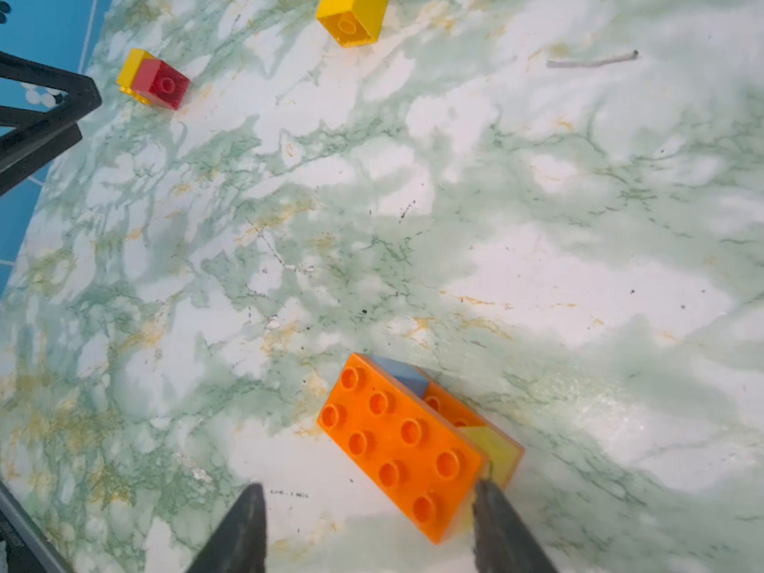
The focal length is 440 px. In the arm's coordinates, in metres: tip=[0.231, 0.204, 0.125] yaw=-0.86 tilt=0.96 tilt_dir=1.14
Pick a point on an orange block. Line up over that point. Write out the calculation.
Orange block: pixel (406, 451)
Where the gripper would land: (473, 490)
Gap right in the picture ≈ -0.024 m
Gap up in the picture ≈ 0.010 m
Picture right, in the arm's axes = (cos(yaw), sin(yaw)) = (cos(-0.86), sin(-0.86)) = (0.652, -0.758)
Picture up, in the arm's axes = (-sin(yaw), cos(yaw)) = (0.758, 0.652)
Move = gap right * picture right + gap up * picture up = -0.024 * (0.652, -0.758) + 0.010 * (0.758, 0.652) = (-0.008, 0.025) m
Goal = tip + move = (0.231, 0.204) + (-0.008, 0.025) = (0.223, 0.229) m
Distance to move = sqrt((-0.008)^2 + 0.025^2) = 0.026 m
Lined up to begin with (within 0.02 m)? 0.026 >= 0.02, so no
